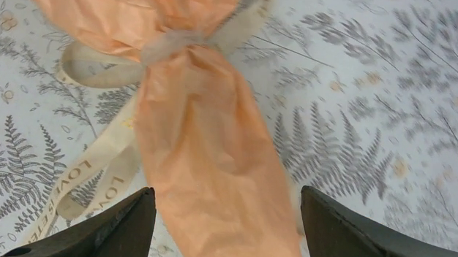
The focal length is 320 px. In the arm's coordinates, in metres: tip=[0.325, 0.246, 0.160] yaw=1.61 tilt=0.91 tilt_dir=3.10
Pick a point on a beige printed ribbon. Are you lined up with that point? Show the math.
Beige printed ribbon: pixel (113, 154)
Going straight down, the gripper lands at: (217, 183)
Gap right in the picture ≈ -0.093 m
Gap up in the picture ≈ 0.023 m
Picture right, in the arm's axes = (cos(yaw), sin(yaw)) = (cos(1.61), sin(1.61)) = (-0.039, 0.999)
Picture up, in the arm's axes = (-sin(yaw), cos(yaw)) = (-0.999, -0.039)
Move = gap right · picture right + gap up · picture up = -0.093 · (-0.039, 0.999) + 0.023 · (-0.999, -0.039) = (-0.019, -0.094) m
Target = tip + move = (0.325, 0.246) + (-0.019, -0.094) = (0.306, 0.152) m
Length of the move = √((-0.019)² + (-0.094)²) = 0.096 m
Lined up (within 0.02 m)? 0.096 ≥ 0.02, so no
